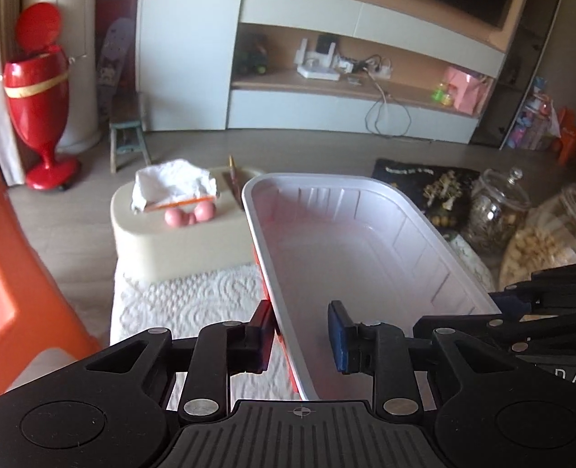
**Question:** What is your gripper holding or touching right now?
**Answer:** I am holding a pale, open plastic tub by its side.

**Question:** Checking: how far is the spot at (272, 249) from my camera right now?
**Answer:** In this image, the depth of the spot at (272, 249) is roughly 20.3 cm.

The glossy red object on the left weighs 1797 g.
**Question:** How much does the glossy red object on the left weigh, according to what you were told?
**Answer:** 1797 g.

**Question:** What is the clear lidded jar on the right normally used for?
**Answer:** Storing food or small items.

**Question:** Which is at less depth: the beige plastic tub at (177, 241) or the spot at (103, 316)?
**Answer:** The nearer to the camera, of the beige plastic tub at (177, 241) and the spot at (103, 316), is the beige plastic tub at (177, 241).

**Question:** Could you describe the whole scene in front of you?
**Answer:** My black gripper is at a pale, open plastic tub above a surface with a light, spotted covering. Behind it is a cream rounded container with a white crumpled item and two pink round shapes at its front, and there are clear jars on the right. A glossy red object stands on the left, and a shelf with a cable and a pink item is in the background.

